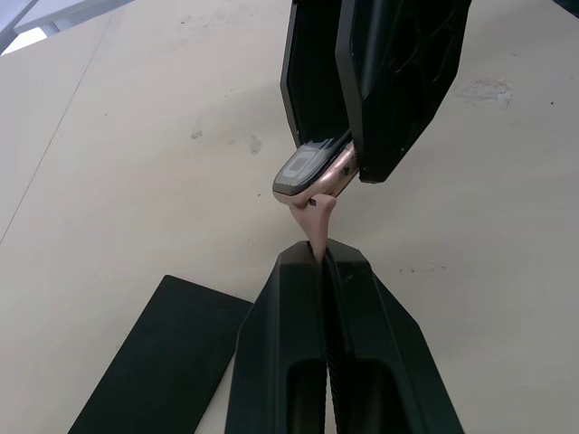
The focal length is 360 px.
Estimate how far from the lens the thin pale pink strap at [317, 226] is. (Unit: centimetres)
8.7 cm
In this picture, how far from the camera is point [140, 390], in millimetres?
155 mm
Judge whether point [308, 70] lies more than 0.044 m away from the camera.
Yes
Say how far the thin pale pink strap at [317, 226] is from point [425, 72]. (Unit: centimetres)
4.3 cm
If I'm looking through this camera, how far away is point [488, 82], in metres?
0.212 m
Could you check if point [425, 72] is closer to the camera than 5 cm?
No
